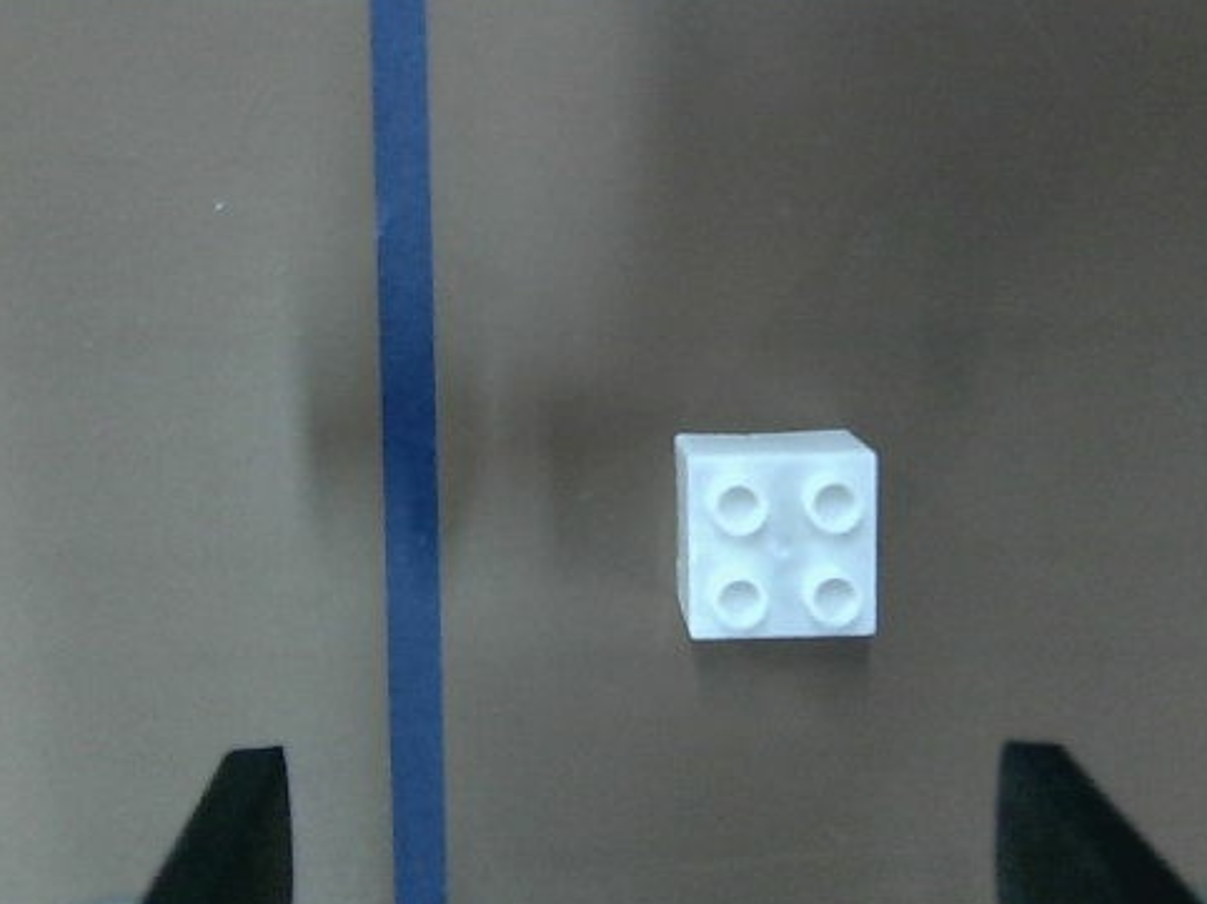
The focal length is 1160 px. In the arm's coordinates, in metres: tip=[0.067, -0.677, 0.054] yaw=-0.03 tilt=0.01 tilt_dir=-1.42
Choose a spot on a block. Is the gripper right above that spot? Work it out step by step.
Block: at (772, 509)
Spot straight below the gripper: (627, 619)
Gap right in the image ≈ 0.023 m
Gap up in the image ≈ 0.026 m
Image right, in the arm's axes = (cos(yaw), sin(yaw)) = (cos(-0.03), sin(-0.03)) = (1.000, -0.030)
Image up, in the arm's axes = (-sin(yaw), cos(yaw)) = (0.030, 1.000)
Move = gap right × image right + gap up × image up = 0.023 × (1.000, -0.030) + 0.026 × (0.030, 1.000) = (0.024, 0.025) m
Goal = tip + move = (0.067, -0.677) + (0.024, 0.025) = (0.091, -0.652) m
Distance to move = √(0.024² + 0.025²) = 0.035 m
Lined up (within 0.02 m)? 0.035 ≥ 0.02, so no
